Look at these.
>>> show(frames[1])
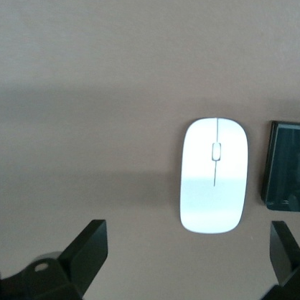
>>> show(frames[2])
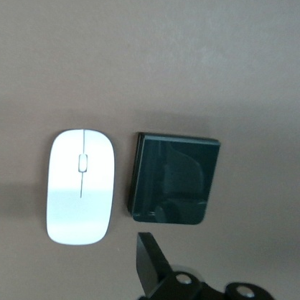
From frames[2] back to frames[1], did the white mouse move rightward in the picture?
yes

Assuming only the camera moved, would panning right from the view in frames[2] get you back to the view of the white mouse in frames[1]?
no

